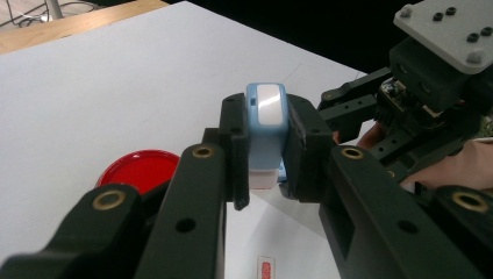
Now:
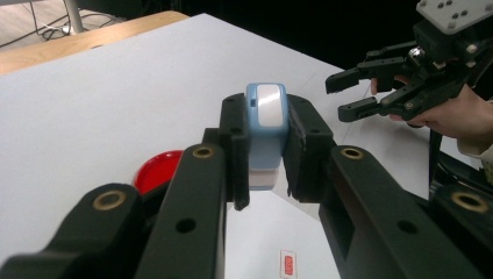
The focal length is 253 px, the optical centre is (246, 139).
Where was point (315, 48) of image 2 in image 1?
[304, 38]
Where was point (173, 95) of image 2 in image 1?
[148, 89]
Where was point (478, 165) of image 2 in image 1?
hidden
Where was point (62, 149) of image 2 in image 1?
[18, 150]
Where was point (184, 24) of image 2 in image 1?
[163, 13]
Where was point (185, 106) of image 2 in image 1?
[160, 100]
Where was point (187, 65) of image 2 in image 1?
[165, 56]
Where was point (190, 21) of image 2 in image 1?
[170, 9]
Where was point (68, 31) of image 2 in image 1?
[46, 21]
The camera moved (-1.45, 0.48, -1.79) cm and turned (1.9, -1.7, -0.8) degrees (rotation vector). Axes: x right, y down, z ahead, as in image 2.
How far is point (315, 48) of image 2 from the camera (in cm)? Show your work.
Match in image 1: (304, 38)
Lens distortion: small
Without the rotation = (304, 38) rotated by (-1.9, 1.7, 0.8) degrees = (313, 48)
Parallax in x = 313 - 315 = -2 px, too small to triangulate
Depth by eye: about 89.5 cm
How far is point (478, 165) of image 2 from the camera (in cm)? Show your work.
Match in image 1: hidden, so can't triangulate
Depth by eye: about 74.1 cm
